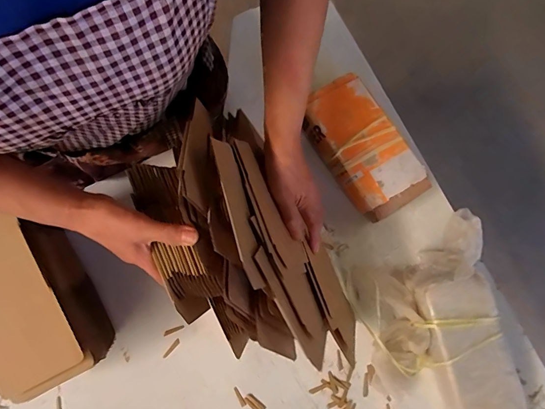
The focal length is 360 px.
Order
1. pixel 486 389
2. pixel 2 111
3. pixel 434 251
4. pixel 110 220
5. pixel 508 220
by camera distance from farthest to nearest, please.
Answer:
pixel 508 220
pixel 434 251
pixel 486 389
pixel 110 220
pixel 2 111

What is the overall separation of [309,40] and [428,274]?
40.3 centimetres

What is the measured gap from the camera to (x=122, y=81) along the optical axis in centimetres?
25.6

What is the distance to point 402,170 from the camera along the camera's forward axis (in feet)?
1.936

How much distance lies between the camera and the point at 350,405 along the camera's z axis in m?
0.570

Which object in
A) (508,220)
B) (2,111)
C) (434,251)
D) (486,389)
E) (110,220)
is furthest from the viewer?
(508,220)

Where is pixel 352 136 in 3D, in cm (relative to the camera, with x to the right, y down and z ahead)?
(13.5, -11.5, 60.5)

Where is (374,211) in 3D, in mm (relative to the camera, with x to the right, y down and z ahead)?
(166, 12, 585)

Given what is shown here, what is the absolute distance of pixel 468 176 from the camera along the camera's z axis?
1545 mm

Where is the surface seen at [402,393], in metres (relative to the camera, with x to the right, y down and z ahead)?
(0.200, 0.292, 0.552)

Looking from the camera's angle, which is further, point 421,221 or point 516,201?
point 516,201

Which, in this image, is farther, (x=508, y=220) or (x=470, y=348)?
(x=508, y=220)

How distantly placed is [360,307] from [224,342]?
23.3 centimetres

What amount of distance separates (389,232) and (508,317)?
248mm

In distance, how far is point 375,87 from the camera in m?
0.673

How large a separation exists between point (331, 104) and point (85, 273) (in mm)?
496

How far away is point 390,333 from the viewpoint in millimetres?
592

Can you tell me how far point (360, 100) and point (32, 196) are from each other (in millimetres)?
499

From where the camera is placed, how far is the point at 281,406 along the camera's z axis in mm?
573

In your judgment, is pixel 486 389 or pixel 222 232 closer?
pixel 222 232

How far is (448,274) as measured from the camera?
55.8 cm

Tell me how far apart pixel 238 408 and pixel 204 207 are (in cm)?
37.2

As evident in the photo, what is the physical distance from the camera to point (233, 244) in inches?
15.65
